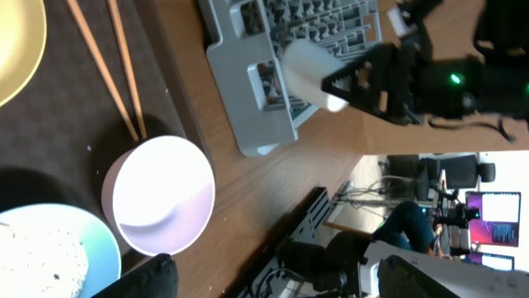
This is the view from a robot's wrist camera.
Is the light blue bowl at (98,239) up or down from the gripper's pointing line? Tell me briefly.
You'd move down.
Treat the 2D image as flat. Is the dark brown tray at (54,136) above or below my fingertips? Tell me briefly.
In the 2D image, the dark brown tray at (54,136) is above the fingertips.
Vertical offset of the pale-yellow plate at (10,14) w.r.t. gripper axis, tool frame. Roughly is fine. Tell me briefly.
Looks like 74 mm up.
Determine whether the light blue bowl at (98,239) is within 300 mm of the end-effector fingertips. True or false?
True.
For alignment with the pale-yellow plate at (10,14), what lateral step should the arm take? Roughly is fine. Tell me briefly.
Probably 205 mm to the left.
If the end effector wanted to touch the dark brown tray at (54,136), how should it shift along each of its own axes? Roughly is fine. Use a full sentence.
You'd move 192 mm to the left, 20 mm down and 172 mm forward.
